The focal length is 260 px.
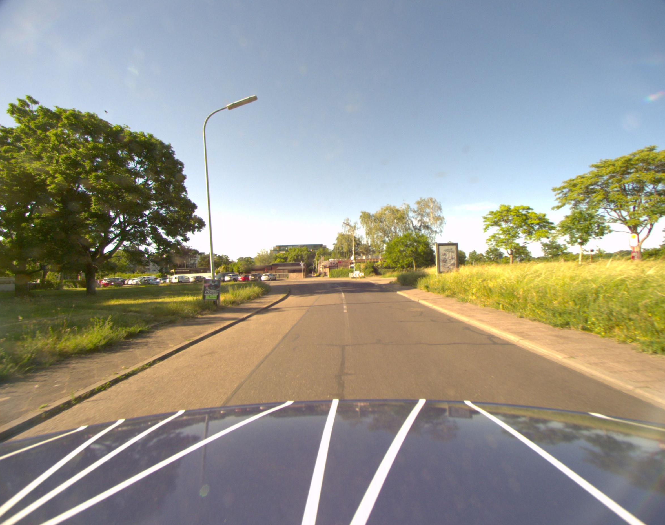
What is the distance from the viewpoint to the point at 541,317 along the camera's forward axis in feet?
21.1

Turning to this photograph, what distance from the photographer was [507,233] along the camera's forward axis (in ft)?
128

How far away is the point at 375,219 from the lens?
44216 millimetres

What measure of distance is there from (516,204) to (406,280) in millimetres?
32698

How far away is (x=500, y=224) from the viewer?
137ft

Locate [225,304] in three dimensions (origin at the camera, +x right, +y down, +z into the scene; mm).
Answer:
(-5005, 1994, 12046)

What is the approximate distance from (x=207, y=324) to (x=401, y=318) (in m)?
6.39

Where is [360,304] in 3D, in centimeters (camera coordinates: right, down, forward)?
(135, 199, 1212)

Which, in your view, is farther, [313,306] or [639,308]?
[313,306]

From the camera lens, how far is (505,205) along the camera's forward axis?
131 ft

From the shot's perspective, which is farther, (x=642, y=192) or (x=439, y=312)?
(x=642, y=192)

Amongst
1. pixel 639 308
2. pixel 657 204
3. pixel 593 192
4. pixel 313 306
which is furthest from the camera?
pixel 593 192

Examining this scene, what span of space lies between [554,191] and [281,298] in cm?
3149

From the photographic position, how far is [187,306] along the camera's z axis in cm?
1205

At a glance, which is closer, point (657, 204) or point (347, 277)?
point (657, 204)

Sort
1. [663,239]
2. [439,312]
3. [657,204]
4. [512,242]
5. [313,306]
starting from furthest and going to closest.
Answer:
1. [663,239]
2. [512,242]
3. [657,204]
4. [313,306]
5. [439,312]

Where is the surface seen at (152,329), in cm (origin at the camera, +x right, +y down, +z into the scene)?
(-531, 200, 759)

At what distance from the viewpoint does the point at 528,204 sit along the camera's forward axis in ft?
131

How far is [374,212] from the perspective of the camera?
45.1 meters

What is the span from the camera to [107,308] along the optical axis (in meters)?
12.7

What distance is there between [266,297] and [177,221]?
10387mm

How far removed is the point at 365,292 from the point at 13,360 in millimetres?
15173

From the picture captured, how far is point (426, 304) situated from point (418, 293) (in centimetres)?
509
